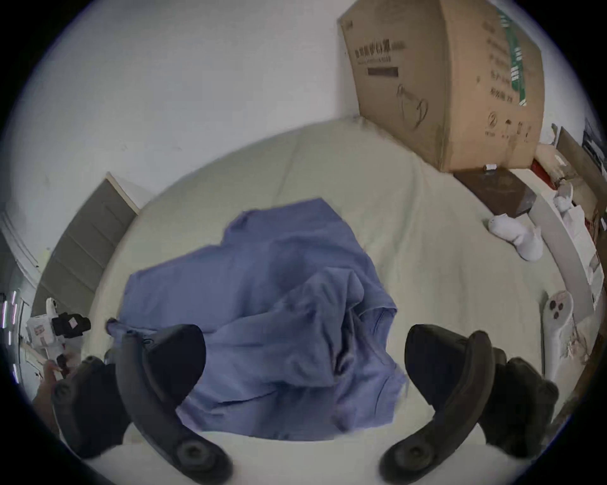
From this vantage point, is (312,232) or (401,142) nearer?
(312,232)

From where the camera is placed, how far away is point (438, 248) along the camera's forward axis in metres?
0.207

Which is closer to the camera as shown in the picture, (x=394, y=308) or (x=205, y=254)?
(x=394, y=308)

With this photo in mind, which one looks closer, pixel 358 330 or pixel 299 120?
pixel 358 330

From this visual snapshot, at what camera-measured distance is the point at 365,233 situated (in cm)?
25.8

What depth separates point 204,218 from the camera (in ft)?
1.393

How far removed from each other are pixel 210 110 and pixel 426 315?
1.003 metres

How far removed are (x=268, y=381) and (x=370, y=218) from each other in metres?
0.263

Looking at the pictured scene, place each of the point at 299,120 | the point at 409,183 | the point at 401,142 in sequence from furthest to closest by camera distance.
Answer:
1. the point at 299,120
2. the point at 401,142
3. the point at 409,183

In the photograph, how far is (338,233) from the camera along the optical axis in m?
0.262

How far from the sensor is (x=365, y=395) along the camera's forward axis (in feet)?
0.406

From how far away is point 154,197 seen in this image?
877mm

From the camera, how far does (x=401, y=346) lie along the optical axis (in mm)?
153

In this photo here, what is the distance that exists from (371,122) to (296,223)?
1.918 feet

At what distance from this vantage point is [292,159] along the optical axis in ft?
1.596

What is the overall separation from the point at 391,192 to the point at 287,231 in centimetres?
20.3

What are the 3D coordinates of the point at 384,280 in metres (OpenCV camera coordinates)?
(0.101, 0.047, 0.206)

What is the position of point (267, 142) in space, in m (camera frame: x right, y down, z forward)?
(-0.153, -0.433, 0.687)

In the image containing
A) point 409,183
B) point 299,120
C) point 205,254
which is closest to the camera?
point 409,183

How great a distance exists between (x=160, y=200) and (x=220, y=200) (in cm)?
63.7

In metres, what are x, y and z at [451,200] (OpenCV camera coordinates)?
(0.270, -0.078, 0.249)

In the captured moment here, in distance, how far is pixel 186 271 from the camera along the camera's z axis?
318 millimetres

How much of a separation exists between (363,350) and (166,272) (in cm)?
42.5
